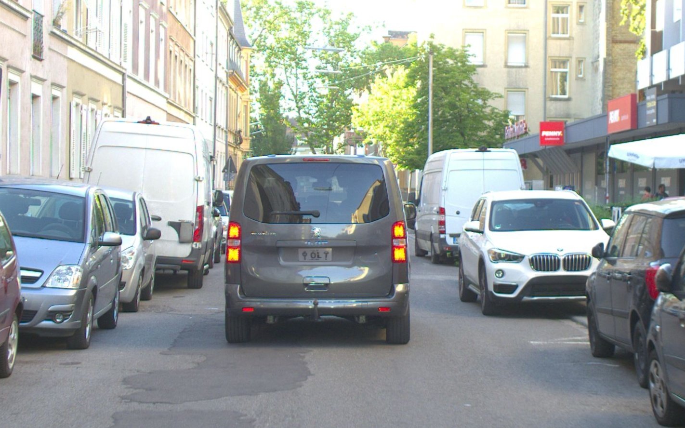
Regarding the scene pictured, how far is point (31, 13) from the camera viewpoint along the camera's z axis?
32394 millimetres

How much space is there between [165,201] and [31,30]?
28.8 ft

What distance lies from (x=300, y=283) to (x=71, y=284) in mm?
2182

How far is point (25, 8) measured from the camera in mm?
31673

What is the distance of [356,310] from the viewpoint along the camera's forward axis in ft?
50.9

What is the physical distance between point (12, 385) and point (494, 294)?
377 inches

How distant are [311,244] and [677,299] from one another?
18.1ft

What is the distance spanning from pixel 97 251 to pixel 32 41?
17458mm

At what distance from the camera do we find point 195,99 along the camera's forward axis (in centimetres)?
6811

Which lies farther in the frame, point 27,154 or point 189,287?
point 27,154

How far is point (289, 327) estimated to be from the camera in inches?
635

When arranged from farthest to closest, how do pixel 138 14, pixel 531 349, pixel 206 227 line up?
pixel 138 14
pixel 206 227
pixel 531 349

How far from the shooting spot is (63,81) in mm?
36228

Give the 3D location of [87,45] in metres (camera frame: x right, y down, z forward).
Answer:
(-6.09, -4.01, 39.48)

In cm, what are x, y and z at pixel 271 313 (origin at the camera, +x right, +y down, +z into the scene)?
(-67, 93, 1555)

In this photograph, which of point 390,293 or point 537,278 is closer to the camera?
point 390,293

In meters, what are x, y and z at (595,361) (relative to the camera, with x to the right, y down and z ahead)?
(2.39, 1.39, 15.58)

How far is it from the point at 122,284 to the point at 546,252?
597cm

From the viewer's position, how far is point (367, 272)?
15.6 meters

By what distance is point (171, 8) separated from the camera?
58.4 meters

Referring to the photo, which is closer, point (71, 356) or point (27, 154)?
point (71, 356)

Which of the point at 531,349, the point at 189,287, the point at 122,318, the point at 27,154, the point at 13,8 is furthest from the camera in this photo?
the point at 27,154

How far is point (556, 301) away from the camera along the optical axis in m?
20.7
